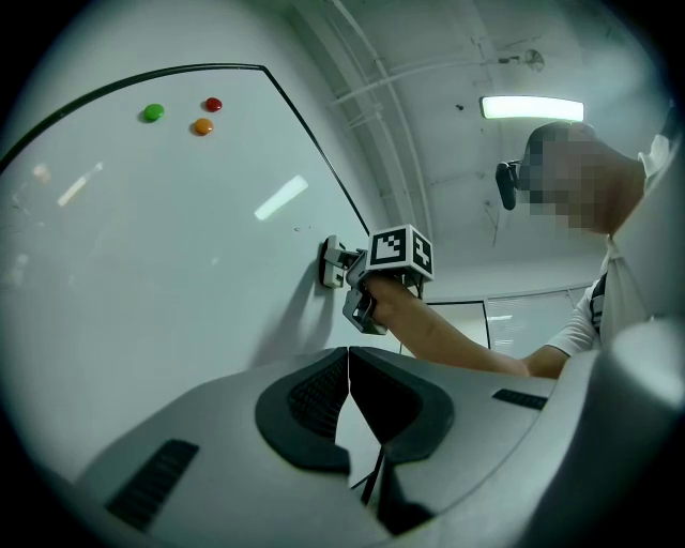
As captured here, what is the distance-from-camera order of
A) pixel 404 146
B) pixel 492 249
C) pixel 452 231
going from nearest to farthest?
pixel 404 146 < pixel 492 249 < pixel 452 231

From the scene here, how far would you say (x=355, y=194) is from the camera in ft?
4.751

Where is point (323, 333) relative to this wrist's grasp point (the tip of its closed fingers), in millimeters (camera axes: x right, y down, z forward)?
(-49, 78, 214)

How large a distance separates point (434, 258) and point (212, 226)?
2761 mm

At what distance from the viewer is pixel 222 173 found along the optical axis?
0.181 metres

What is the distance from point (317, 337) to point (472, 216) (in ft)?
9.431

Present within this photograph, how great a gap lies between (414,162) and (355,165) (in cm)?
74.0

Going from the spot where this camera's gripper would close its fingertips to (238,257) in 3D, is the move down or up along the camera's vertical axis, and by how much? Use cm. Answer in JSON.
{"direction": "up", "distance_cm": 7.2}

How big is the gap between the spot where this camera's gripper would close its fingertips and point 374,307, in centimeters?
12.8

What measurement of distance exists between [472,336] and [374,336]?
6.076ft

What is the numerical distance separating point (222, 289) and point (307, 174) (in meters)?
0.305

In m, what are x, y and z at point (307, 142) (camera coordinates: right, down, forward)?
(-0.093, -0.331, 0.349)

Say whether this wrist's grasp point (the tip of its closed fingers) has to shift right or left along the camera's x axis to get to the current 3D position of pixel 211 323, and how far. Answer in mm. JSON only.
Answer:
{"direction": "left", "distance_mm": 168}

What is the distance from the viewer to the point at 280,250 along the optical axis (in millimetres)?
264

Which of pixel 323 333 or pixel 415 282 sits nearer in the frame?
pixel 415 282

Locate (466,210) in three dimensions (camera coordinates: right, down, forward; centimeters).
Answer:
(185.5, -91.9, 202.5)

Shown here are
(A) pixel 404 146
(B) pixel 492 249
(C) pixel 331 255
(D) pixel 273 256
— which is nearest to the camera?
(D) pixel 273 256

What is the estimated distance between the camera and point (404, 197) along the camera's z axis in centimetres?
192.3

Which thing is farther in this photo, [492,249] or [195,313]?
[492,249]

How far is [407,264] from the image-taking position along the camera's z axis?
0.622 feet

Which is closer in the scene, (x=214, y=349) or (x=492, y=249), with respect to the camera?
(x=214, y=349)

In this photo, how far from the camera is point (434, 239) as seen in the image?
260.0 centimetres

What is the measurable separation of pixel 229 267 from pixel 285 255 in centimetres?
9.8

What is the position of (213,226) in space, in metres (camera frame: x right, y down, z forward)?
(-0.169, -0.058, 0.173)

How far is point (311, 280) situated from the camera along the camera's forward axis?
0.318 meters

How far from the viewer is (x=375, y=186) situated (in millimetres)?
2026

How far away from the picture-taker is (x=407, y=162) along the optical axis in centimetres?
176.1
